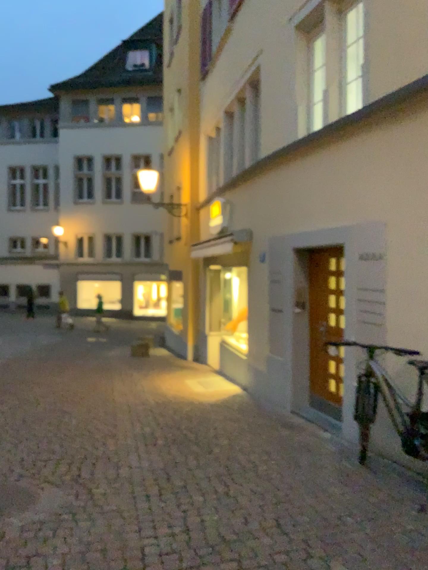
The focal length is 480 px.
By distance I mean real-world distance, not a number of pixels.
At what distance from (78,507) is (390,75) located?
4.32 metres

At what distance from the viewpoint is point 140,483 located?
3756 mm

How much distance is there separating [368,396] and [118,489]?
2.17 m

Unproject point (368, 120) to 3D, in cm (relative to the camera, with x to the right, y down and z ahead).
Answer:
(148, -152, 459)

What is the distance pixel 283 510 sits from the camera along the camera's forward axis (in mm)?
3262

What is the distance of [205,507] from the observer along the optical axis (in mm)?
3322

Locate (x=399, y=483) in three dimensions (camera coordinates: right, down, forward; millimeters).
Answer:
(1426, 1569, 3672)

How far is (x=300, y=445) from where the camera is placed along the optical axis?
4664mm

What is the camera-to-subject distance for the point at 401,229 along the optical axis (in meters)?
4.14

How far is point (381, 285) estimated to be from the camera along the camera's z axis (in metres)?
4.44

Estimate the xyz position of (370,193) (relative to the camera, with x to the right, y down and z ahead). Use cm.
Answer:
(149, -81, 453)

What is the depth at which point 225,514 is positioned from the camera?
321 centimetres

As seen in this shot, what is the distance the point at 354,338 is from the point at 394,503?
1.74 m

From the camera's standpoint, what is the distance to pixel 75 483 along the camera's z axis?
146 inches

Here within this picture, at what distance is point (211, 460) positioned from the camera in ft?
14.0

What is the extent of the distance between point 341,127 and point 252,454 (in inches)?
133
